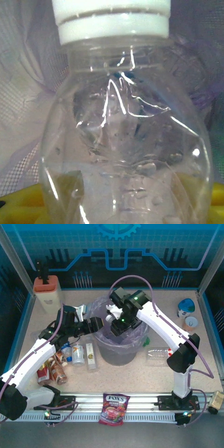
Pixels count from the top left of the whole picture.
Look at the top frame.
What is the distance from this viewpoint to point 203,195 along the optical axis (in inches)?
2.56

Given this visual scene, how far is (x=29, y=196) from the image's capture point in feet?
0.234

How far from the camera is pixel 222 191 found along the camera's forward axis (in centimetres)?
6.6

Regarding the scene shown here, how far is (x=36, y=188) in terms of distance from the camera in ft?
0.256

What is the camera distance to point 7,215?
0.059m

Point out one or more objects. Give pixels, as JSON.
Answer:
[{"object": "white cap", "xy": [114, 25]}]
